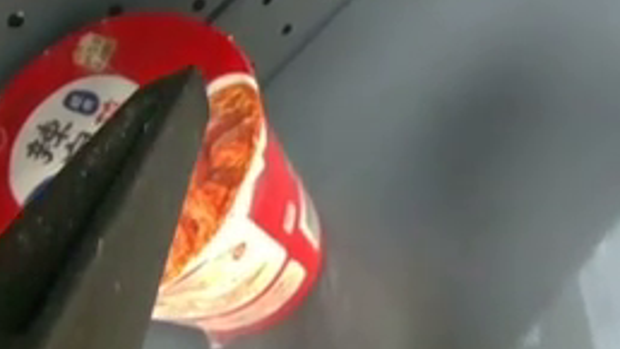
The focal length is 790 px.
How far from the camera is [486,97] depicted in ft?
1.061

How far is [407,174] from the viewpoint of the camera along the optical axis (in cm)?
32.1

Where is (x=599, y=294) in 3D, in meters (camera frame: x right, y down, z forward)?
(0.107, 0.045, 0.280)

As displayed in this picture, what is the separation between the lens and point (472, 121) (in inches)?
12.64

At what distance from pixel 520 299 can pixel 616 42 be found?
0.119 m

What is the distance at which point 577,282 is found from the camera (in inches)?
11.19

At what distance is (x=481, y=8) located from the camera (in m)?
0.342

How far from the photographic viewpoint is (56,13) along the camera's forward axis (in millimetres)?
309

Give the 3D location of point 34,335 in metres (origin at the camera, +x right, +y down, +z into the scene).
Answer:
(-0.026, 0.016, 0.083)

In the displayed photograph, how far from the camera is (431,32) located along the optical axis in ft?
1.125

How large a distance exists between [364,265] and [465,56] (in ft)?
0.329

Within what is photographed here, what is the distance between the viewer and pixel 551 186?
0.987 feet

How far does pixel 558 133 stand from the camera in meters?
0.308

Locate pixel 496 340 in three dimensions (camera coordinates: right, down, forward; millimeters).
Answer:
(69, 61, 285)
